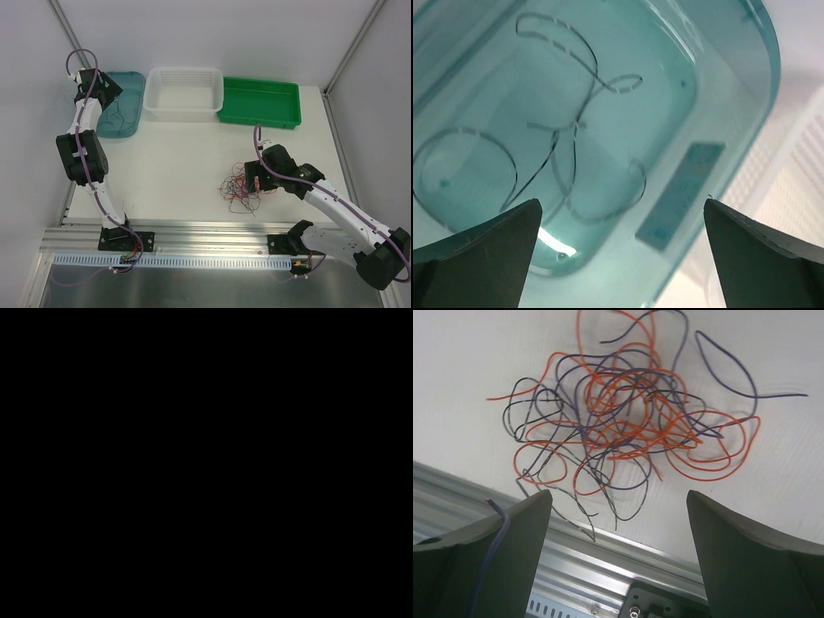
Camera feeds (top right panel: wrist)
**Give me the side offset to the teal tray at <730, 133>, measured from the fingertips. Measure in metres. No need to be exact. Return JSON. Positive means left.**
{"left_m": -0.12}

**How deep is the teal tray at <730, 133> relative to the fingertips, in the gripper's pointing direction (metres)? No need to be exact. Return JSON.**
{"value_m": 0.13}

